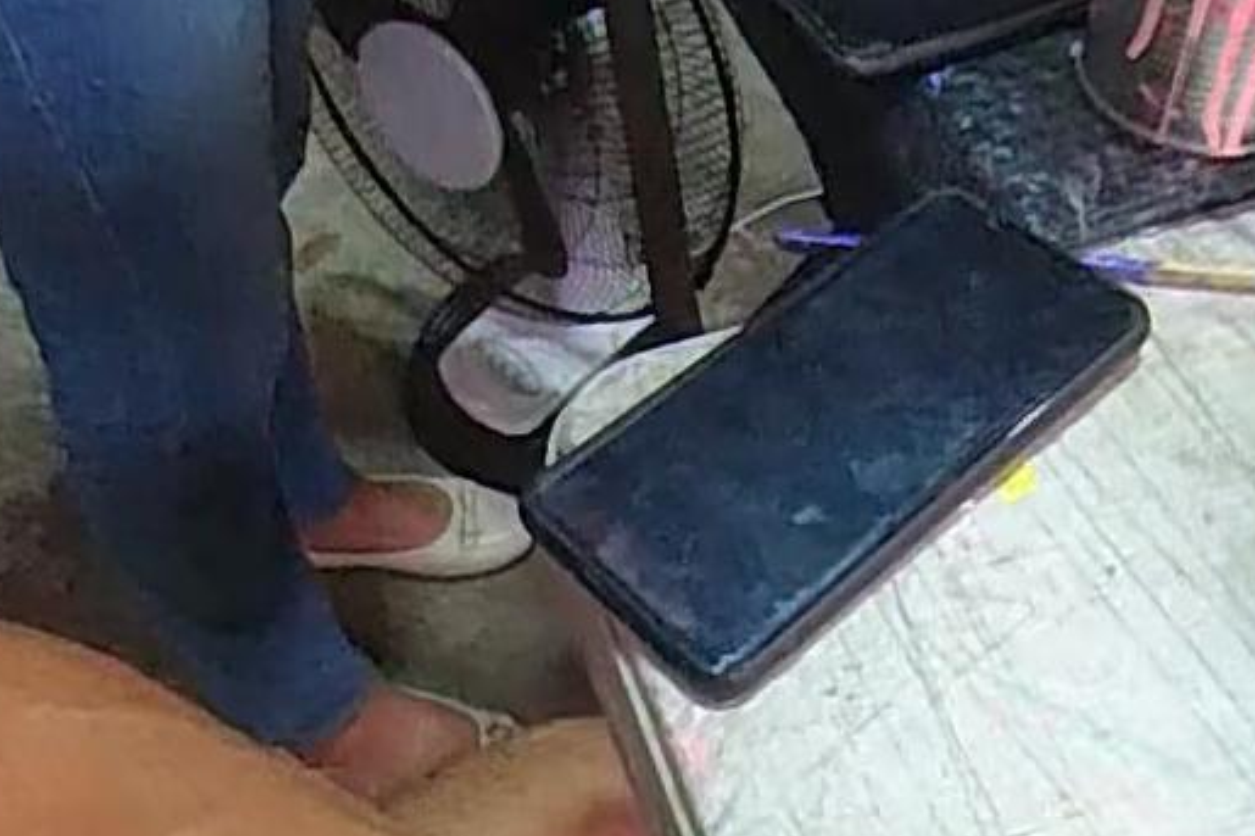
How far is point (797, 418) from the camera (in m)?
0.360
